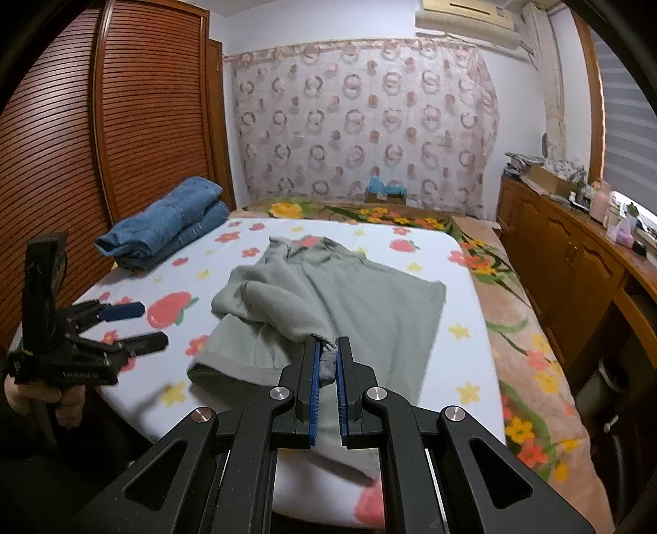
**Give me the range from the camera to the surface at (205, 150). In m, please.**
1.27 meters

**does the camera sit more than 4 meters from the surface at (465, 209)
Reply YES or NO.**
NO

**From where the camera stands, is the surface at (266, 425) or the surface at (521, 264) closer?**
the surface at (266, 425)

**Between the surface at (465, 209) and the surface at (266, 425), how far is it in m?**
2.21 meters

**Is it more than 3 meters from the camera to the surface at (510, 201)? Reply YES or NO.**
NO

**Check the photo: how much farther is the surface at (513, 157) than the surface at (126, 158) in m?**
0.71 meters

